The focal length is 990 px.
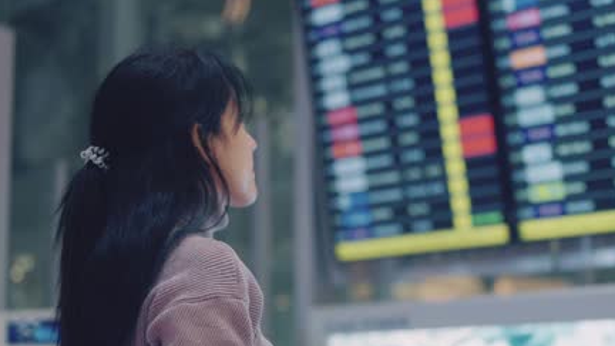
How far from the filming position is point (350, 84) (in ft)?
9.55

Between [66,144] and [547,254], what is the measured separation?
227 cm

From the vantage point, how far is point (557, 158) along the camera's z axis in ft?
8.28

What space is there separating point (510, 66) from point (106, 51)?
1882mm

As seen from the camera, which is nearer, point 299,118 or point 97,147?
point 97,147

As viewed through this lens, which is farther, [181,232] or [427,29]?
[427,29]

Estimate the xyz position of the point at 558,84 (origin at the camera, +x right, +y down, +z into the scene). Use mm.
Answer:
(648, -229, 2528)

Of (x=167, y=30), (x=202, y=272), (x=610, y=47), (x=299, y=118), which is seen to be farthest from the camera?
(x=167, y=30)

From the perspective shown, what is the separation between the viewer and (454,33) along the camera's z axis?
2707 mm

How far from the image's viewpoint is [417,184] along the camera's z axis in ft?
9.10

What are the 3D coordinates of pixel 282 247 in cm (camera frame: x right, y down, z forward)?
(-9, 27, 363)

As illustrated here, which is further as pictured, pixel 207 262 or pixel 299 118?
pixel 299 118

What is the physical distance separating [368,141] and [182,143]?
4.83ft

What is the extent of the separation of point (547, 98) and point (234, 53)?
1792 mm

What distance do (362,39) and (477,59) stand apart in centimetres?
38

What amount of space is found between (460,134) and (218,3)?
173 centimetres

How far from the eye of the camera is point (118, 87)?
4.83 ft

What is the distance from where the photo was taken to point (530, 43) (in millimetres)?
2584

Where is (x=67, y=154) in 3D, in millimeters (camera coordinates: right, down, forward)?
(-974, -73, 4120)

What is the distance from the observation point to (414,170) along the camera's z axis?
2777mm

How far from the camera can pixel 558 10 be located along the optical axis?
99.7 inches

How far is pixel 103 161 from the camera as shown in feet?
4.93

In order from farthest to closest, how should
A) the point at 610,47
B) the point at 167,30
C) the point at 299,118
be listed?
the point at 167,30 > the point at 299,118 > the point at 610,47
